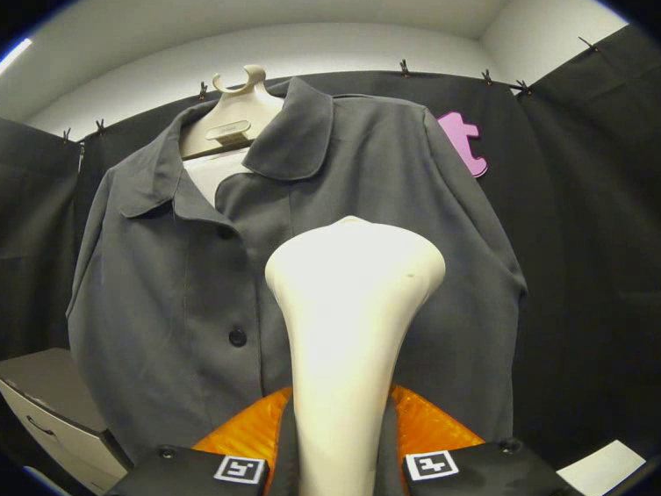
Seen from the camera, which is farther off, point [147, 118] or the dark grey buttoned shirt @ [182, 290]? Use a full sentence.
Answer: As for point [147, 118] and the dark grey buttoned shirt @ [182, 290], the farther away is point [147, 118].
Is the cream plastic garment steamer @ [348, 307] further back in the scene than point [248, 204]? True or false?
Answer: False
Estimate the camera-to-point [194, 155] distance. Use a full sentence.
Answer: Measured from the camera, point [194, 155] is 26.3 centimetres away.
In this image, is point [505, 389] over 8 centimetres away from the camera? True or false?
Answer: True
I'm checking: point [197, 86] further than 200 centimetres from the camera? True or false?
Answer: False
